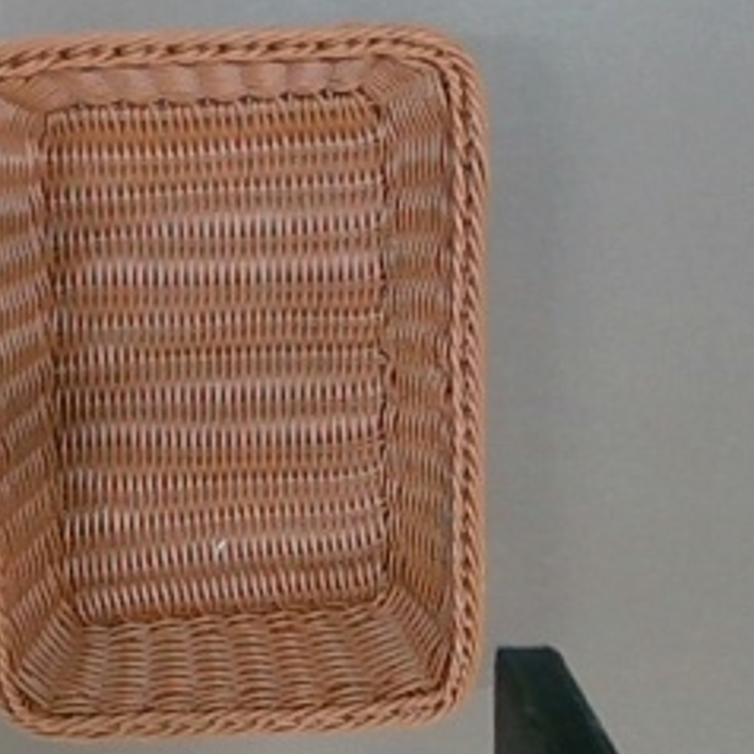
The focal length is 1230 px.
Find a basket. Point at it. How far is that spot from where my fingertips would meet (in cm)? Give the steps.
Where the fingertips would meet: at (136, 673), depth ≈ 16.4 cm
Basket: at (220, 229), depth ≈ 62.3 cm
Ahead = object depth - fingertip depth = 62.3 - 16.4 = 45.9 cm
Right of the fingertips ≈ 1.2 cm
Down from the fingertips ≈ -5.8 cm
Straight-line distance = √(ahead² + right² + down²) = √(45.9² + 1.2² + (-5.8)²) = 46.3 cm
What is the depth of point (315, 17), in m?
0.607
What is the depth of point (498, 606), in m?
0.654
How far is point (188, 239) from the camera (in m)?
0.623
